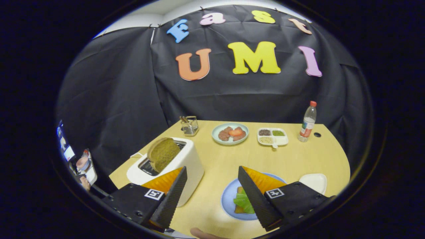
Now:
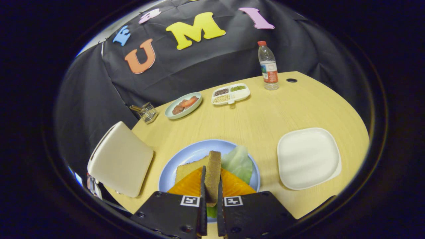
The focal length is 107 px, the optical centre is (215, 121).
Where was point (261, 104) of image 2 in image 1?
[293, 151]
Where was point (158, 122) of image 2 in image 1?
[202, 140]
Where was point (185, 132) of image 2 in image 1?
[234, 161]
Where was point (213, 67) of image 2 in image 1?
[259, 102]
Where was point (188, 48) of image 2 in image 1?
[243, 76]
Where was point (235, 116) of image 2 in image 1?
[276, 158]
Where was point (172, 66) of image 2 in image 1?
[223, 87]
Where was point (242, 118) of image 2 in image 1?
[280, 160]
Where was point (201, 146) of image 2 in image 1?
hidden
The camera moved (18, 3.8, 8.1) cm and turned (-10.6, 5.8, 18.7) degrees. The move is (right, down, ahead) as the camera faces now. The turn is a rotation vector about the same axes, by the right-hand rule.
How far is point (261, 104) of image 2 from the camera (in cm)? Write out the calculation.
In image 1: (293, 151)
Lens distortion: too large to triangulate
Depth by eye ≈ 34.3 cm
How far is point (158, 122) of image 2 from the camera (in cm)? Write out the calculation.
In image 1: (202, 140)
Lens distortion: too large to triangulate
Depth by eye ≈ 50.2 cm
